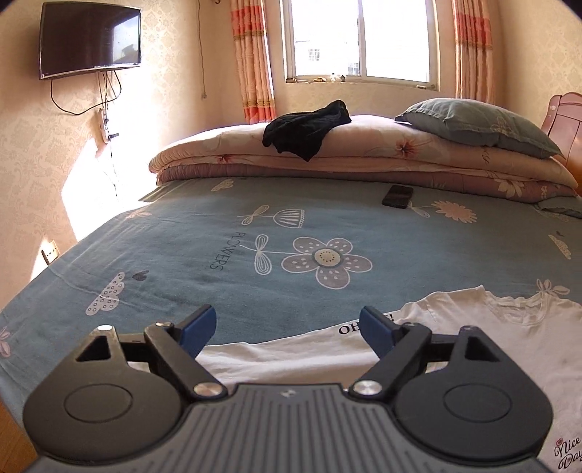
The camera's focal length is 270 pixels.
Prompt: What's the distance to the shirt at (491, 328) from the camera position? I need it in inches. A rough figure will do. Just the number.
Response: 14

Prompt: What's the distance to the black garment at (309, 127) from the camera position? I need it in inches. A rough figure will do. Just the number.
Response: 33

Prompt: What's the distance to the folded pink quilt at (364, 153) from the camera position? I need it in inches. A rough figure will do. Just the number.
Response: 34

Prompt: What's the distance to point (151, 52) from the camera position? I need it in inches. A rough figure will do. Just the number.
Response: 54

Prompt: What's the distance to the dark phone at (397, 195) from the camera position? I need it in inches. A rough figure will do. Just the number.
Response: 31

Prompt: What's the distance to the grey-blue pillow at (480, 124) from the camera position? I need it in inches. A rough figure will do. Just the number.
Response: 27

